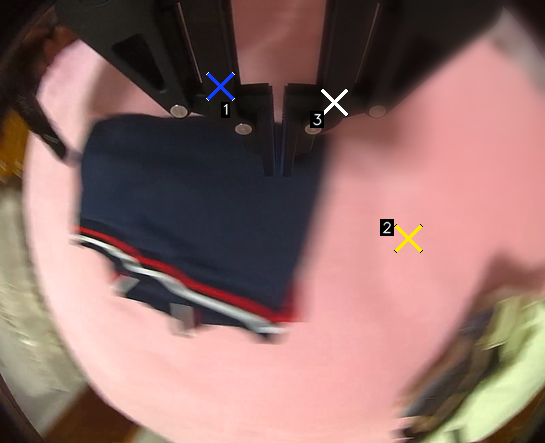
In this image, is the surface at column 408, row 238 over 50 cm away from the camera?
No

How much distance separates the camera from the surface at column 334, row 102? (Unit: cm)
About 6.3 cm

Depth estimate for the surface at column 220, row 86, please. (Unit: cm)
About 5.7 cm

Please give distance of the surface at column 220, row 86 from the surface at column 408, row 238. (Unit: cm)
About 24.0 cm

